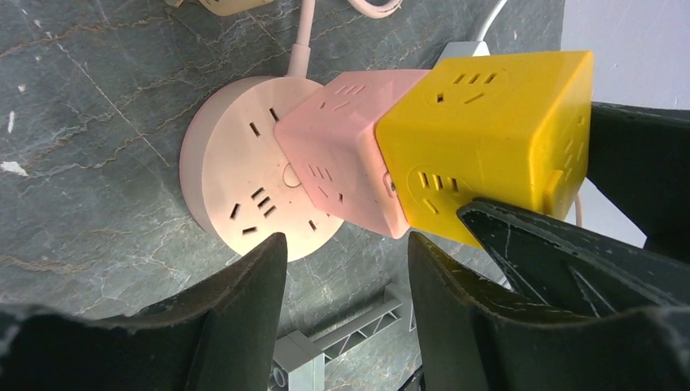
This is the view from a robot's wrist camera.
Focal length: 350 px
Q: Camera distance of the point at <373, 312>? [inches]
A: It's 11.5 inches away.
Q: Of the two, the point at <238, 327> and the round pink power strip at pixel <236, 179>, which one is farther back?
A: The round pink power strip at pixel <236, 179> is the more distant one.
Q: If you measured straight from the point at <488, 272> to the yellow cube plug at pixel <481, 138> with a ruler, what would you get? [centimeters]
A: Close to 42.3 centimeters.
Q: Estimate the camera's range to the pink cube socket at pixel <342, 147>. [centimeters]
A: It's about 14.3 centimeters away.
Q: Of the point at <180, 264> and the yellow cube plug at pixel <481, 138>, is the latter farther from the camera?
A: no
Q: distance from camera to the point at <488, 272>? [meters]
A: About 0.483 meters from the camera.
